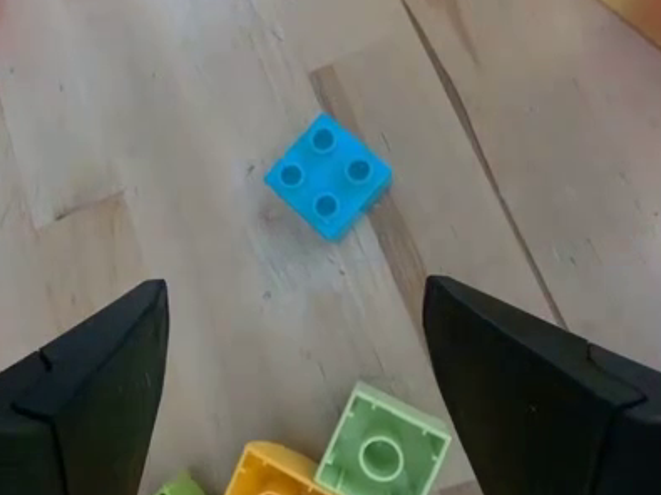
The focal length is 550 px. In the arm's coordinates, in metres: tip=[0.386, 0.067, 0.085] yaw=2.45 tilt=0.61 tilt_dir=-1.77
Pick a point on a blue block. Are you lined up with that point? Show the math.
Blue block: pixel (328, 174)
Going straight down, the gripper lands at: (365, 309)
Error right in the picture ≈ -0.008 m
Error up in the picture ≈ 0.044 m
Picture right, in the arm's axes = (cos(yaw), sin(yaw)) = (cos(2.45), sin(2.45)) = (-0.770, 0.638)
Picture up, in the arm's axes = (-sin(yaw), cos(yaw)) = (-0.638, -0.770)
Move = error right × picture right + error up × picture up = -0.008 × (-0.770, 0.638) + 0.044 × (-0.638, -0.770) = (-0.022, -0.039) m
Target = tip + move = (0.386, 0.067) + (-0.022, -0.039) = (0.364, 0.028) m
Distance to move = √((-0.022)² + (-0.039)²) = 0.045 m
Lined up (within 0.02 m)? 0.045 ≥ 0.02, so no
